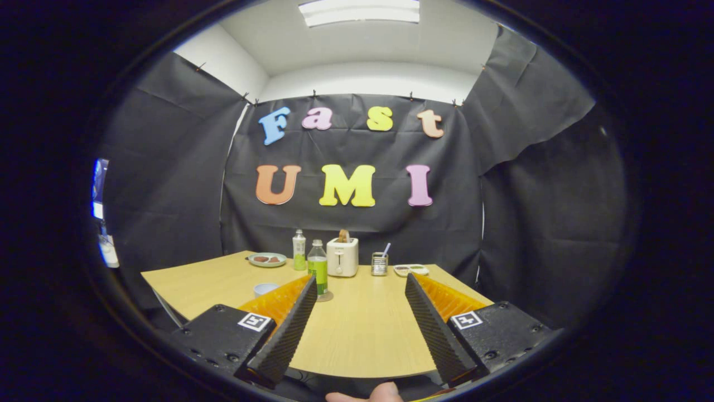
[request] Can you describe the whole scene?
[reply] A fisheye view shows a light wooden table with a toaster, bottles, a plate and a few other small items on it. Black cloth covers the walls behind, with colourful letters reading "Fast UMI" on it. Two gripper jaws with square markers reach in from the bottom, and part of a person's hand is visible at the bottom edge.
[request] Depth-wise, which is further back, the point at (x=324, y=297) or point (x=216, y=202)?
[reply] Point (x=216, y=202)
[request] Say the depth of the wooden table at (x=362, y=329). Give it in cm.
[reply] 32.0 cm
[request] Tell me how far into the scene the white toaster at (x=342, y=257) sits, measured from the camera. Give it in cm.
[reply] 72.9 cm
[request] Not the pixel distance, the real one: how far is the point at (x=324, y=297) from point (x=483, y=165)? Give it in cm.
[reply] 118.2 cm
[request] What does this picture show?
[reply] It shows a two-jawed gripper in front of a wooden table holding a toaster, bottles and other small items, with large colourful letters on a black cloth backdrop.
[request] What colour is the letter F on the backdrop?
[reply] Blue
